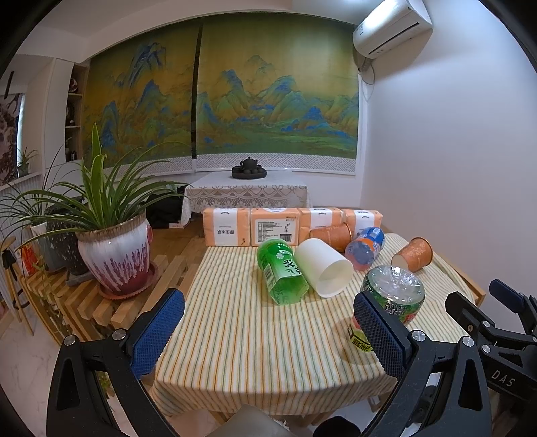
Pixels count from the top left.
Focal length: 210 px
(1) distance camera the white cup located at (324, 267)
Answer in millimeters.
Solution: 306 mm
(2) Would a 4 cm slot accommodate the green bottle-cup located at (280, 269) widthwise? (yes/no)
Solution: no
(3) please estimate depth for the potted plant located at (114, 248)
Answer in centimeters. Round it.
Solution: 27 cm
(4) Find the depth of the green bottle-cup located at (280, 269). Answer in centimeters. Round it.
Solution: 31 cm
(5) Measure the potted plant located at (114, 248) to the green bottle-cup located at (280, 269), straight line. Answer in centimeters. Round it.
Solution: 27 cm
